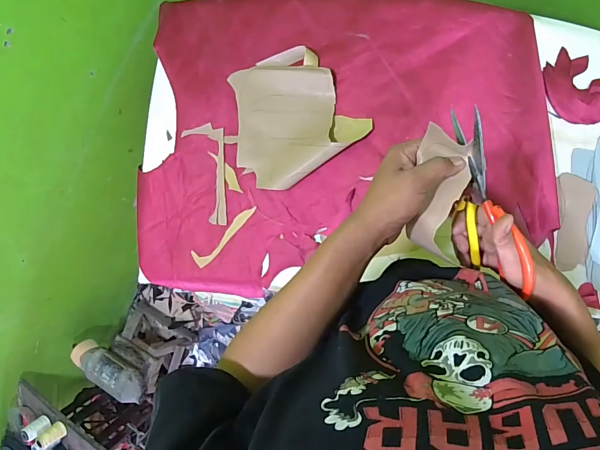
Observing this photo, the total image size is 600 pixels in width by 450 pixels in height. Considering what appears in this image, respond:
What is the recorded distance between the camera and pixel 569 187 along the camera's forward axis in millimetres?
606

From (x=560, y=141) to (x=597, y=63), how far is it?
20.8 cm

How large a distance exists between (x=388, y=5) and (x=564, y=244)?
0.566m

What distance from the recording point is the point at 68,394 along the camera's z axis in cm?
131.8

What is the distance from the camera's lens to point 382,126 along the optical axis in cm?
67.8

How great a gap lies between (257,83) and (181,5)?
288 mm

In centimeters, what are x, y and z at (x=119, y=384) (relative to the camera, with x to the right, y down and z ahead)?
(-58.9, 46.9, 108.4)

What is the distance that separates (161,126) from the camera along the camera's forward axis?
29.72 inches

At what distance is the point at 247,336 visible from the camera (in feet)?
1.273

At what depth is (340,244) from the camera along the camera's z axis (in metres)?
0.391

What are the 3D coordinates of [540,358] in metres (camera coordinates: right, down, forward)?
(0.172, 0.096, 0.238)

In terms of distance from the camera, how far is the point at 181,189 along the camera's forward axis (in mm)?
764

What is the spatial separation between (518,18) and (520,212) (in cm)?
39.5

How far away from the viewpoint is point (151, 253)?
77.6 centimetres

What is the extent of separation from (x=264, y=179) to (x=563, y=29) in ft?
2.180

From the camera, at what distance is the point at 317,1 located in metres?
0.692

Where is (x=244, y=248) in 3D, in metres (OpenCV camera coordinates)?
(-0.104, 0.042, 0.745)
